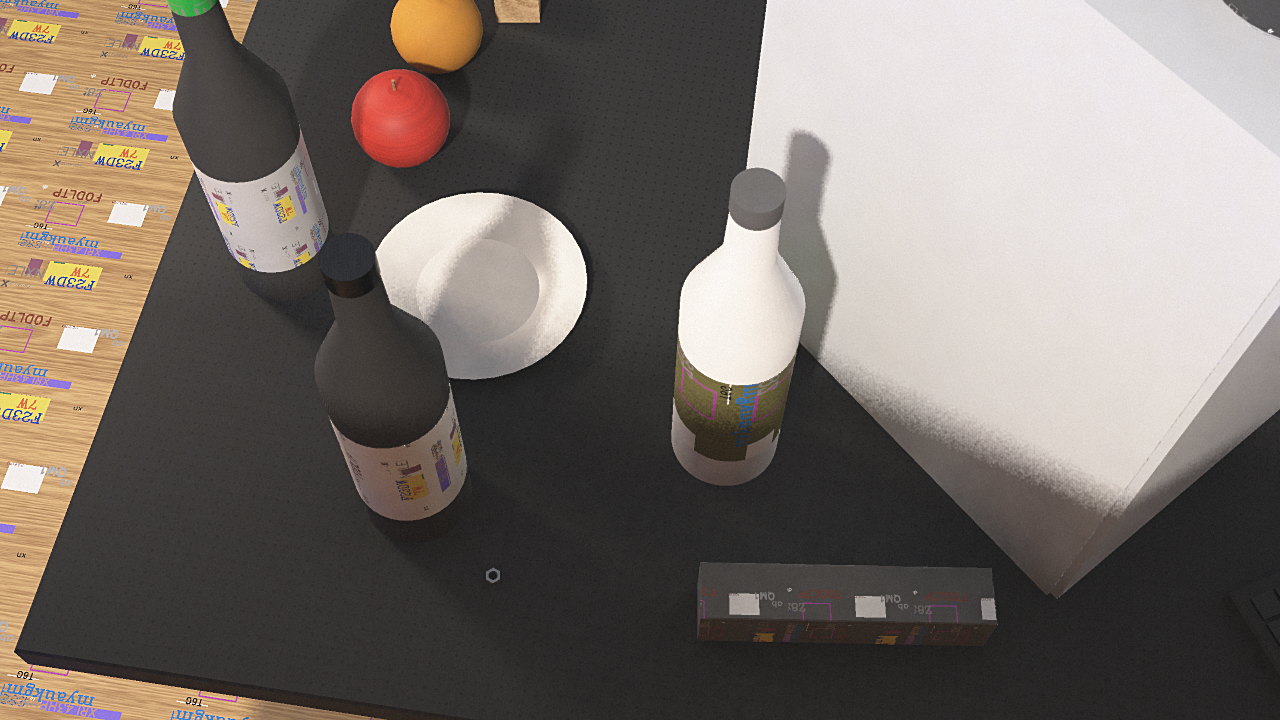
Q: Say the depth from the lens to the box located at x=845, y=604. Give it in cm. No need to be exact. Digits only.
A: 94
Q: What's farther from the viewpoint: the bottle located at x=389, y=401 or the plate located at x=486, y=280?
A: plate
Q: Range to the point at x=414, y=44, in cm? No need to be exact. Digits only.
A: 116
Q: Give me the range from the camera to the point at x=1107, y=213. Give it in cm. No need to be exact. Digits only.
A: 71
